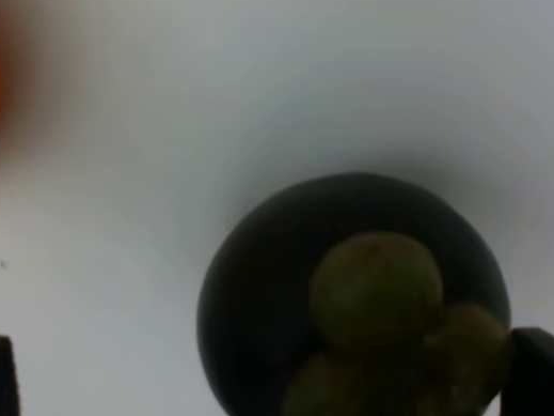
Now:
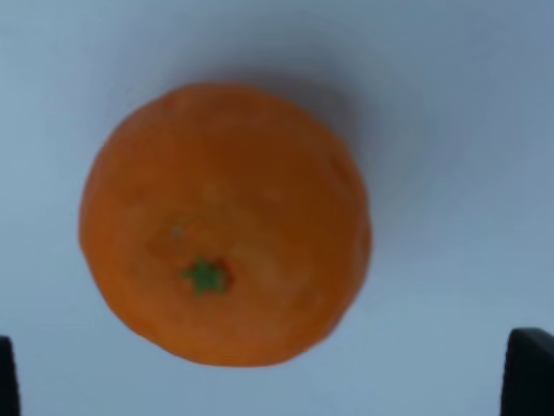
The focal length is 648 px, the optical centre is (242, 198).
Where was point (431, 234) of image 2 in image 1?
[159, 138]
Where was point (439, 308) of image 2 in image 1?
[176, 243]
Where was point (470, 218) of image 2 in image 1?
[203, 118]
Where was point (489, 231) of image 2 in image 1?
[227, 137]
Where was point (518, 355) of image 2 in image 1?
on the gripper
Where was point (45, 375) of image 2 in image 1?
out of view
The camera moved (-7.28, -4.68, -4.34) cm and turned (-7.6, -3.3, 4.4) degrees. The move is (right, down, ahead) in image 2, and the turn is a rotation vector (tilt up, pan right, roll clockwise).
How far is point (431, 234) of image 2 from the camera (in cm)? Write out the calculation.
Match in image 1: (159, 138)
Lens distortion: small
With the camera's turn undone = (159, 138) rotated by (7.6, 3.3, -4.4) degrees = (188, 56)
Parallax in x = 188 - 431 = -243 px
Pixels from centre = 188 - 242 = -54 px
Depth = (focal length * move right - pixels from centre * move ahead) / parallax = (648 * (-7.28) - (-54) * (-4.34)) / (-243) = (-4717.44 - 234.36) / (-243) = -4951.8 / (-243) = 20.4 cm
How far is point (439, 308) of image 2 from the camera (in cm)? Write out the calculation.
Match in image 1: (176, 243)
Lens distortion: small
With the camera's turn undone = (176, 243) rotated by (7.6, 3.3, -4.4) degrees = (214, 160)
Parallax in x = 214 - 439 = -225 px
Pixels from centre = 214 - 242 = -28 px
Depth = (focal length * move right - pixels from centre * move ahead) / parallax = (648 * (-7.28) - (-28) * (-4.34)) / (-225) = (-4717.44 - 121.52) / (-225) = -4838.96 / (-225) = 21.5 cm
